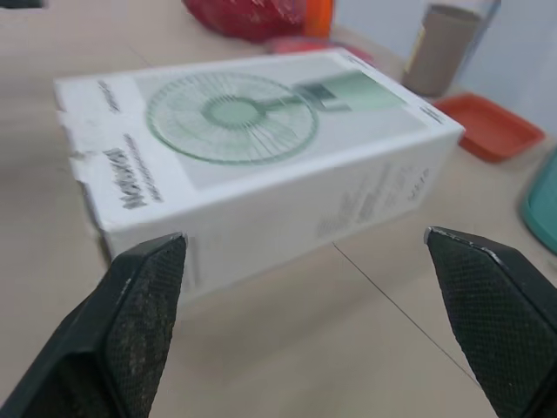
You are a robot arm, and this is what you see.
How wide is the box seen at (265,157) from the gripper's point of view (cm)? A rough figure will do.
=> 16 centimeters
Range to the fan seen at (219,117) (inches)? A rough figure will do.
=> 8 inches
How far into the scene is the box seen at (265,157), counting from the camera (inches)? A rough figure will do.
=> 7 inches
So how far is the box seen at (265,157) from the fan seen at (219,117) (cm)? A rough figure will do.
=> 4 centimeters
